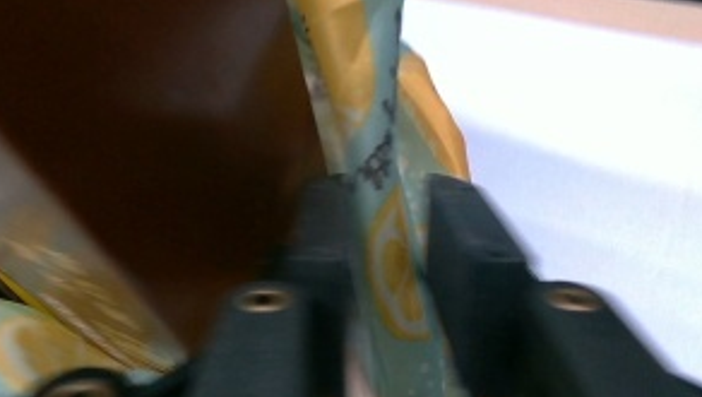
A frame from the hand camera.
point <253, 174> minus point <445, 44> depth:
-253mm
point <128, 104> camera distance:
65mm
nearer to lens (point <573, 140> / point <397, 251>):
point <397, 251>
